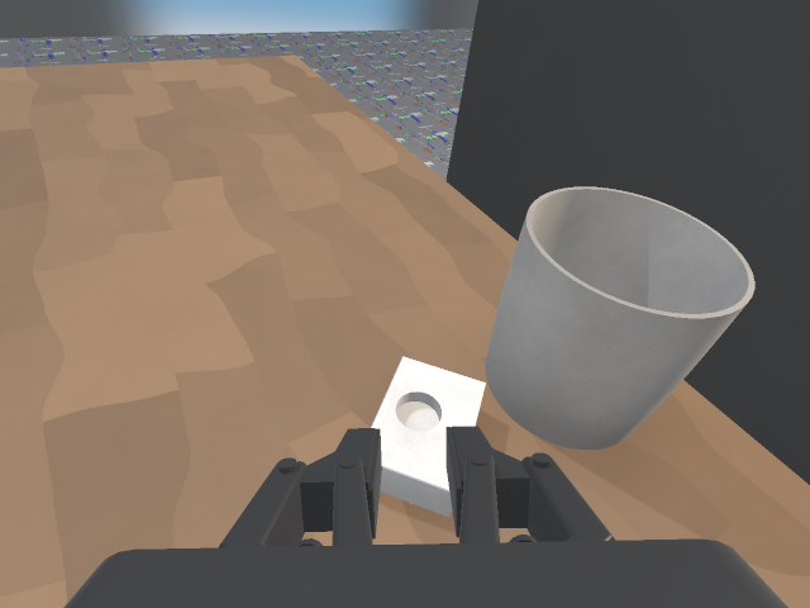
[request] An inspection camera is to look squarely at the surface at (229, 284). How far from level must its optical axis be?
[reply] 90°
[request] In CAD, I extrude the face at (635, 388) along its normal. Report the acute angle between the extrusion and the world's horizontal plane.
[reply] 2°
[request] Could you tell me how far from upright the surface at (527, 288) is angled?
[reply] 0°
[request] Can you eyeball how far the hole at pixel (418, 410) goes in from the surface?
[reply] 0.8 centimetres
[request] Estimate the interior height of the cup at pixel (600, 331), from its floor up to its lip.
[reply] 9.8 centimetres
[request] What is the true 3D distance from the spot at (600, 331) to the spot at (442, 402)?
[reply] 8.3 centimetres
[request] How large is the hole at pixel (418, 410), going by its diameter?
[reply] 2.3 centimetres
